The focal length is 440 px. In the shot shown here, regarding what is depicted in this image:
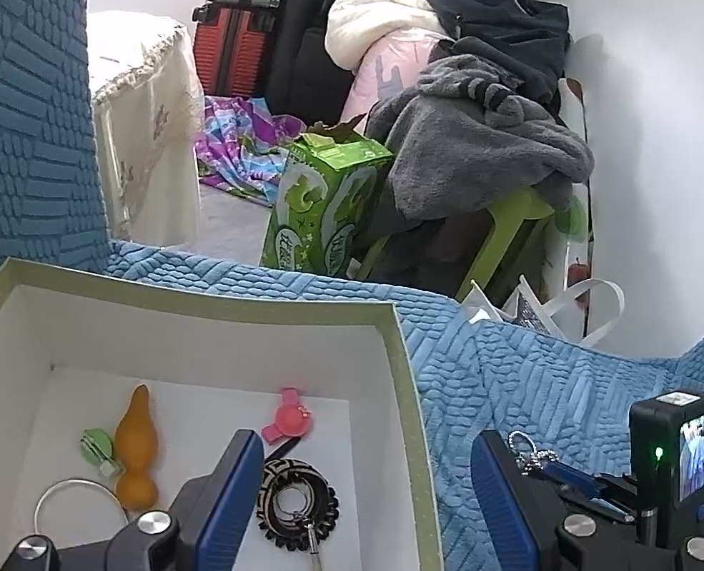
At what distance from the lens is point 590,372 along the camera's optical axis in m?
0.433

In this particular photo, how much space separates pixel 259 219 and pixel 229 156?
0.242m

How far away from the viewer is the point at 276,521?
0.776 feet

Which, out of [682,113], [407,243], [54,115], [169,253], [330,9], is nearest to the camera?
[54,115]

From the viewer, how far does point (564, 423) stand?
36.4 centimetres

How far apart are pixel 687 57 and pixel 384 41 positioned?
27.01 inches

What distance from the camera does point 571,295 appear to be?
69.5cm

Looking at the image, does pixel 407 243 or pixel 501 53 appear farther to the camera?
pixel 407 243

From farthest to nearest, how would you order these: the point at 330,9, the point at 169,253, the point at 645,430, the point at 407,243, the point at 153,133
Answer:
the point at 330,9 → the point at 407,243 → the point at 153,133 → the point at 169,253 → the point at 645,430

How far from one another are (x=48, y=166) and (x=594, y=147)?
998mm

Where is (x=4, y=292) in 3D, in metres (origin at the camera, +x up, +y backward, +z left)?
(0.001, -0.198, 0.203)

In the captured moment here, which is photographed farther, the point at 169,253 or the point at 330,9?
the point at 330,9

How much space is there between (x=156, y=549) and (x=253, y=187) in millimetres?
1171

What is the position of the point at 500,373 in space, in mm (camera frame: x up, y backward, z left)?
(-81, -388, -139)

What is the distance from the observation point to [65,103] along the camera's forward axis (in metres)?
0.237

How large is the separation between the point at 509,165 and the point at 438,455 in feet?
1.587

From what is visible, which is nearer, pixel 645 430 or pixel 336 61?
pixel 645 430

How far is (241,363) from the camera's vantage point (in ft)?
0.904

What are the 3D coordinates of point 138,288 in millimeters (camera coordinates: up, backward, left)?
(0, -218, 115)

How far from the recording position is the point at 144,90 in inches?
18.55

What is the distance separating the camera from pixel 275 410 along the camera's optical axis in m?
0.299

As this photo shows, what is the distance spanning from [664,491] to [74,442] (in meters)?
0.356

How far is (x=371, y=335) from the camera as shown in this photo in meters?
0.259
